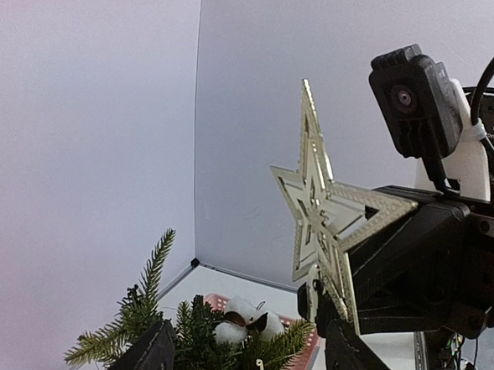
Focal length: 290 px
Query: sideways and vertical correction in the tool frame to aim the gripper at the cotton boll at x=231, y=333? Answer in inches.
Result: left 0.8, then down 5.8
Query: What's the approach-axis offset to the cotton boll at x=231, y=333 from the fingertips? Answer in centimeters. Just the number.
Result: 10.7
